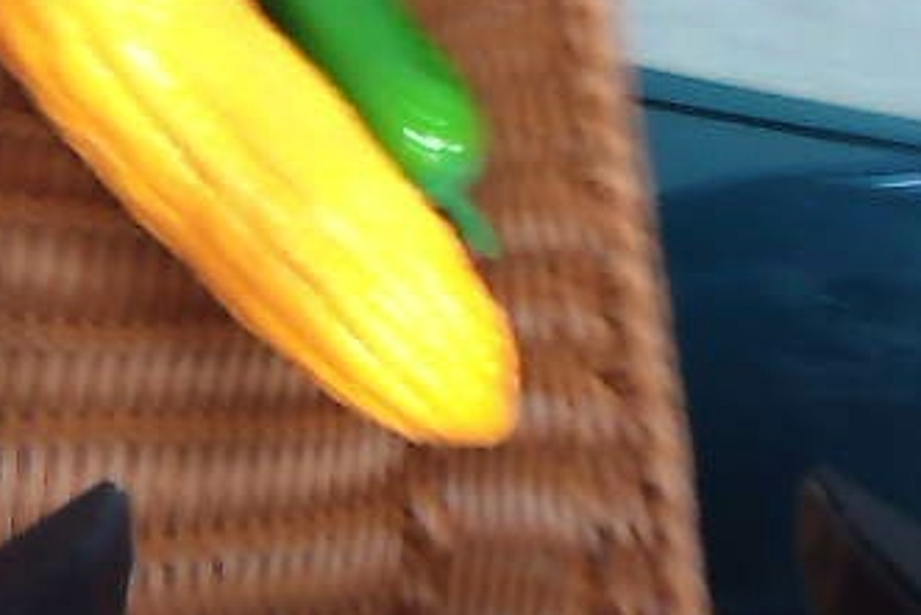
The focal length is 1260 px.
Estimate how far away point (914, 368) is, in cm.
42.8
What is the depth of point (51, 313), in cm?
26.1
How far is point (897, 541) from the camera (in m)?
0.104
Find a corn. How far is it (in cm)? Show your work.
Location: (221, 137)
Endpoints: (176, 252), (343, 98)
Size in the image = √((343 − 176)² + (252 − 98)²) = 227 px
True size ≈ 4.6 cm
Distance = focal length × true size ÷ size in the image = 1260 × 4.6 ÷ 227 = 25.5 cm
